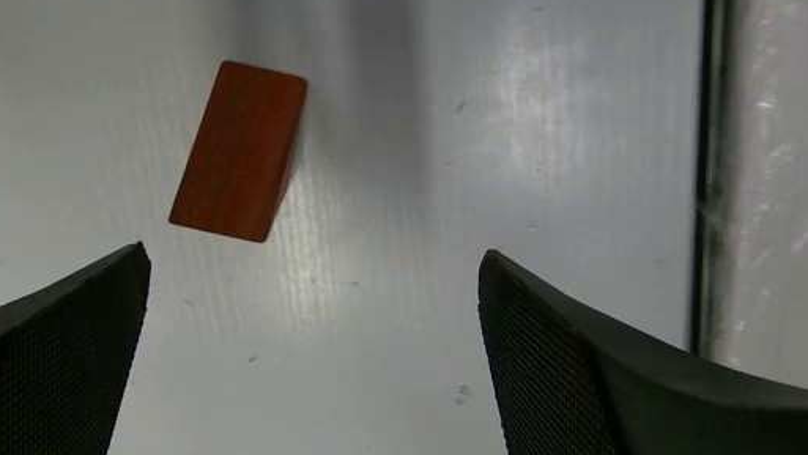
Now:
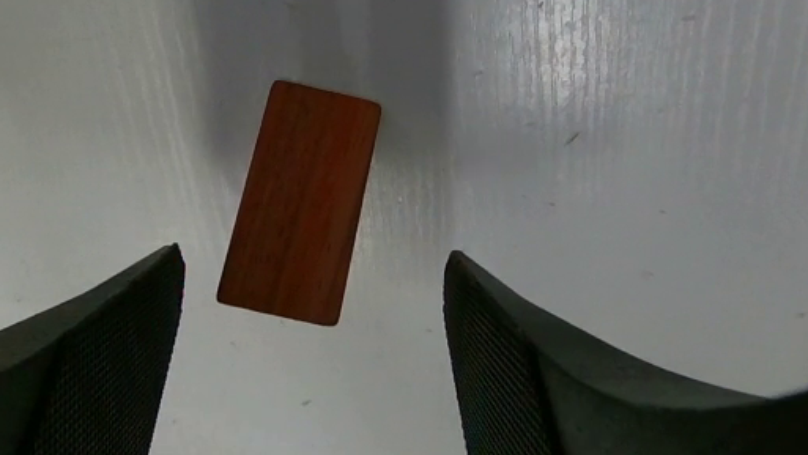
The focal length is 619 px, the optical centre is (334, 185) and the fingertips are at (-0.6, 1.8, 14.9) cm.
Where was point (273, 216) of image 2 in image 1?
[217, 158]
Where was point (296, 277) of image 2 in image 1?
[234, 204]
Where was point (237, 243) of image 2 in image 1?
[187, 178]
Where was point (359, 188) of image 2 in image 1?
[287, 141]
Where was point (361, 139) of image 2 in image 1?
[290, 105]
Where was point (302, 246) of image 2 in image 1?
[239, 180]
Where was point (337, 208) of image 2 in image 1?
[269, 155]
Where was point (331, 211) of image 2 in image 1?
[264, 157]
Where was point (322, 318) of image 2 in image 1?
[254, 235]
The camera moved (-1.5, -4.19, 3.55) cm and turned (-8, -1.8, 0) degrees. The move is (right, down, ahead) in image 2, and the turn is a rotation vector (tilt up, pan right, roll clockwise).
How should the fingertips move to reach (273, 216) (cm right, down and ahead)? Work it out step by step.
Same point in image 1: (217, 158)
Lens distortion: small
Corrected for the turn = (217, 158) rotated by (8, 1.8, 0) degrees = (235, 71)
Disparity in y = 71 - 216 = -145 px
Pixels from centre = 71 - 185 = -114 px
Depth = (focal length * move down - pixels from centre * move ahead) / disparity = (619 * (-4.19) - (-114) * 3.55) / (-145) = (-2593.61 - (-404.7)) / (-145) = -2188.91 / (-145) = 15.1 cm
Right of the camera = (x - centre x) * depth / focal length = (273 - 334) * 15.1 / 619 = -1.5 cm
Down from the camera = (y - centre y) * depth / focal length = (216 - 185) * 15.1 / 619 = 0.8 cm
From the fingertips = (right, down, depth) - fingertips = (-1.5, 0.8, 15.1) - (-0.6, 1.8, 14.9) = (-0.9, -1.0, 0.2) cm
Between the fingers? maybe
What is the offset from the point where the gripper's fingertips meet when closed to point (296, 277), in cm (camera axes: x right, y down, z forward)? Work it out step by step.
Same point in image 1: (234, 204)
Lens distortion: small
Corrected for the turn = (234, 204) rotated by (8, 1.8, 0) degrees = (253, 117)
Disparity in y = 117 - 277 = -160 px
Pixels from centre = 117 - 185 = -68 px
Depth = (focal length * move down - pixels from centre * move ahead) / disparity = (619 * (-4.19) - (-68) * 3.55) / (-160) = (-2593.61 - (-241.4)) / (-160) = -2352.21 / (-160) = 14.7 cm
Right of the camera = (x - centre x) * depth / focal length = (296 - 334) * 14.7 / 619 = -0.9 cm
Down from the camera = (y - centre y) * depth / focal length = (277 - 185) * 14.7 / 619 = 2.2 cm
From the fingertips = (right, down, depth) - fingertips = (-0.9, 2.2, 14.7) - (-0.6, 1.8, 14.9) = (-0.3, 0.4, -0.2) cm
Between the fingers? yes
